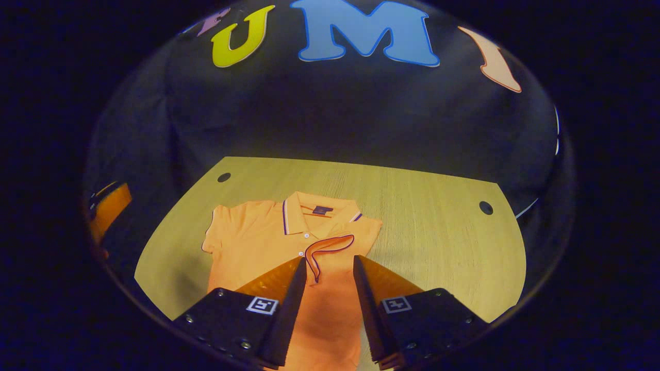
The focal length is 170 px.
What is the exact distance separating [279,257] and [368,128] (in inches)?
17.06

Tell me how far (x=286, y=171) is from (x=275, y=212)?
196 millimetres

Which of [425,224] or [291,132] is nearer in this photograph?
[425,224]

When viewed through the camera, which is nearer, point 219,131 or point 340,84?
point 340,84

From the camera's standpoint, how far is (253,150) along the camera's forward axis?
23.34 inches

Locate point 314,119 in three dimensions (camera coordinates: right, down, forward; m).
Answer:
(-0.049, -0.240, 0.457)

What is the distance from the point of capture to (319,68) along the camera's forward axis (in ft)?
1.09

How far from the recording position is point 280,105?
0.44 meters

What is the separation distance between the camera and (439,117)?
34.5 centimetres

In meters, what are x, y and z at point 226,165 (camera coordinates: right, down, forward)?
(-0.441, -0.114, 0.587)

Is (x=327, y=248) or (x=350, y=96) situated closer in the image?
(x=327, y=248)

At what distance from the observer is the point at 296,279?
104 mm

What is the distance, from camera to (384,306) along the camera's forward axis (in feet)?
0.20

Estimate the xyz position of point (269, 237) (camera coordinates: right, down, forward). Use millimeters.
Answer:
(-124, 109, 304)

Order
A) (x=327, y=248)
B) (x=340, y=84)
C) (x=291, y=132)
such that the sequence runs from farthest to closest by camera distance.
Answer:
(x=291, y=132), (x=340, y=84), (x=327, y=248)

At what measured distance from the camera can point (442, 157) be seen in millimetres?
426

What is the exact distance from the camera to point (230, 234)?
1.006ft

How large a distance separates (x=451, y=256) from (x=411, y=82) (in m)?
0.47

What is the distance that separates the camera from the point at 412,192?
40.2cm

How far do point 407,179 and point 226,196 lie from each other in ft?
1.77

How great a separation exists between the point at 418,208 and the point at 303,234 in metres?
0.27

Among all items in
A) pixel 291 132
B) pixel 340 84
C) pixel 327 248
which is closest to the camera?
pixel 327 248

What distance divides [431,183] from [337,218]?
0.32 metres
